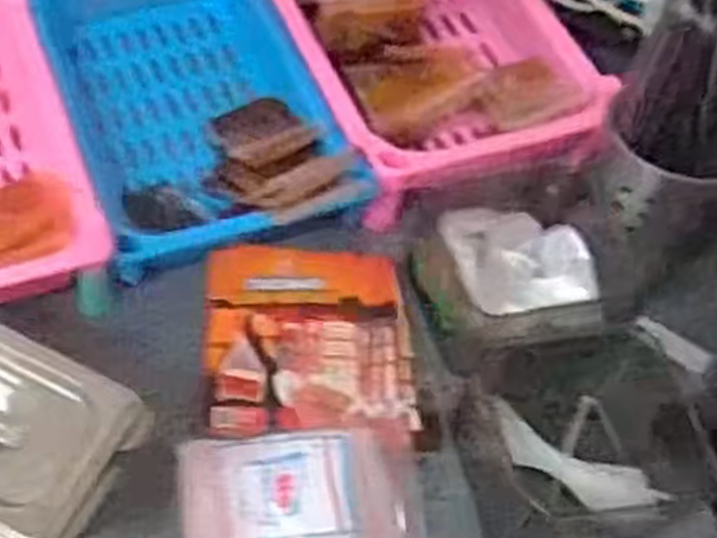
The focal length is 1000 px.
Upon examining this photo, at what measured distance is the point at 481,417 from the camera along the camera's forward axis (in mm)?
668

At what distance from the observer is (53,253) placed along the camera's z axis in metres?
0.638

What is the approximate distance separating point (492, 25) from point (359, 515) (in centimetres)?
44.5

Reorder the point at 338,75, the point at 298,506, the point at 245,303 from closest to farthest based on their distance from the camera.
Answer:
the point at 298,506 → the point at 245,303 → the point at 338,75

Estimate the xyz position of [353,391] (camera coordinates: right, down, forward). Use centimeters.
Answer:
(-0.5, 8.0, 66.6)

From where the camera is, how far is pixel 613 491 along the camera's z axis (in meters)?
0.648

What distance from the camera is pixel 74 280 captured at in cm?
67.0

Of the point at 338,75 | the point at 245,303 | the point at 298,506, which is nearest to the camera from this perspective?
the point at 298,506

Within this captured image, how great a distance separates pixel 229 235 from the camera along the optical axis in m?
0.670

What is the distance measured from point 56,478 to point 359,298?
27.0 centimetres

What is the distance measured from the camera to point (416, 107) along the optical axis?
0.759 m

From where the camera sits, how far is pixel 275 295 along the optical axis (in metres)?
0.700

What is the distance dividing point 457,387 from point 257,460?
146mm

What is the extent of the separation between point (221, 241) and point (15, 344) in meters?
0.173

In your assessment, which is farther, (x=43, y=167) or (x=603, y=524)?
(x=43, y=167)

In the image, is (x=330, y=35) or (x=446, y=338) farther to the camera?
(x=330, y=35)

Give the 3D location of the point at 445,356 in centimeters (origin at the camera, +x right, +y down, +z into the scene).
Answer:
(5.5, 5.9, 69.4)

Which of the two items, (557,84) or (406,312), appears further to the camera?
(557,84)

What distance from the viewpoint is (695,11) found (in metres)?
0.618

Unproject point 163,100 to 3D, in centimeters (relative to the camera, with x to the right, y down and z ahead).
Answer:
(-15.9, -13.8, 81.1)

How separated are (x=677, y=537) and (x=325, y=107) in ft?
1.207

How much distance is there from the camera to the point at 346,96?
0.758 metres

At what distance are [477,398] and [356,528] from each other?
0.122 metres
